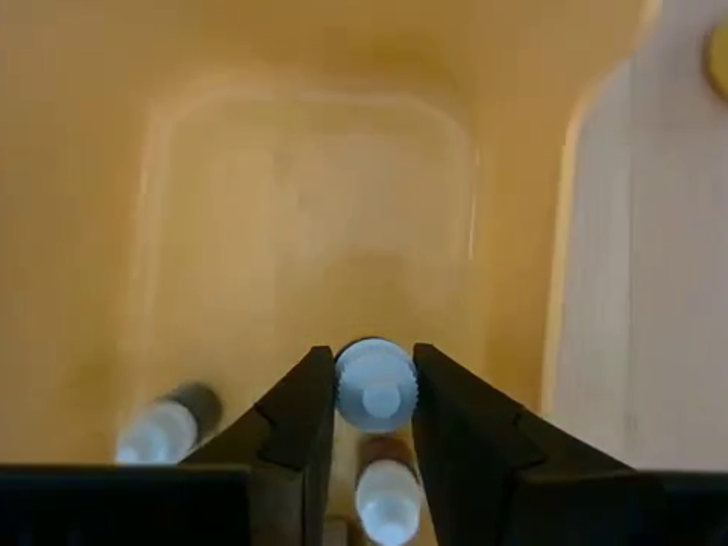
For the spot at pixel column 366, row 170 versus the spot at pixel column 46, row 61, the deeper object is the spot at pixel column 366, row 170.
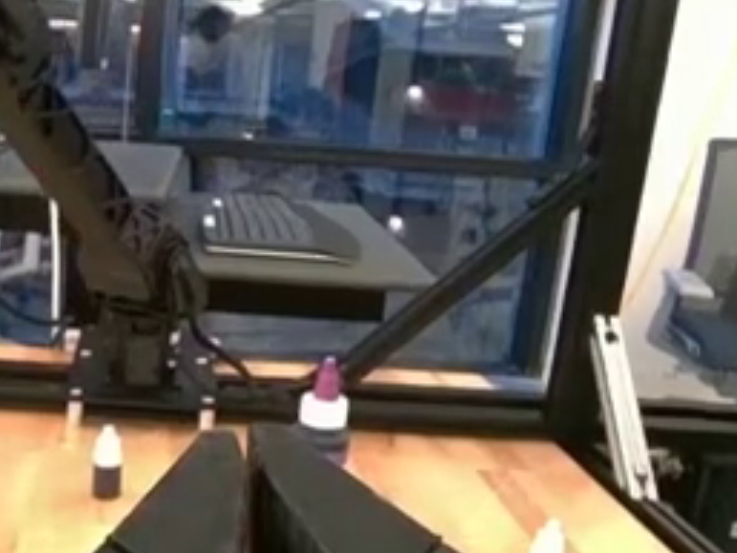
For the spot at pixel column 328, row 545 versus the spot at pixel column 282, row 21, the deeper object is the spot at pixel column 282, row 21.
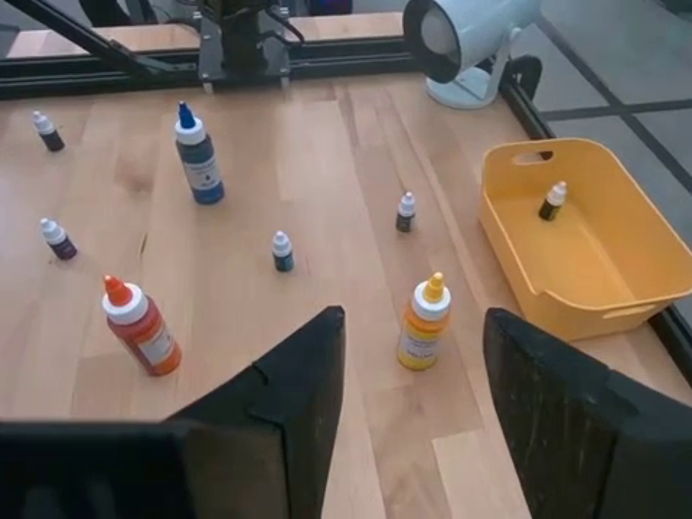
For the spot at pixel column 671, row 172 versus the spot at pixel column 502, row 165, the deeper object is the spot at pixel column 671, row 172.
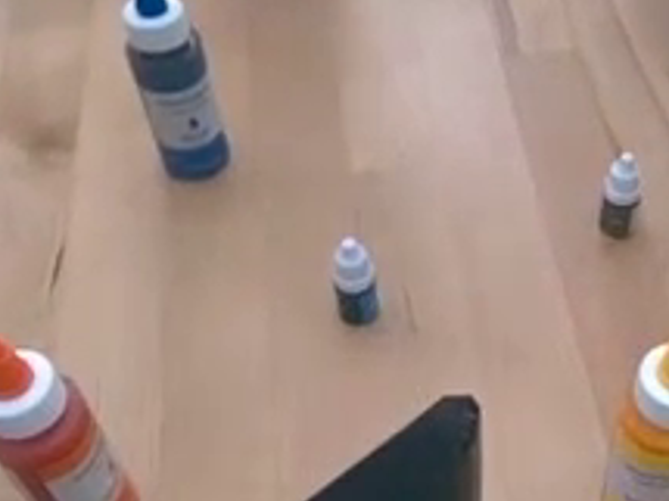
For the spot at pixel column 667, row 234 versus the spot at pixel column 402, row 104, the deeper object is the spot at pixel column 402, row 104.
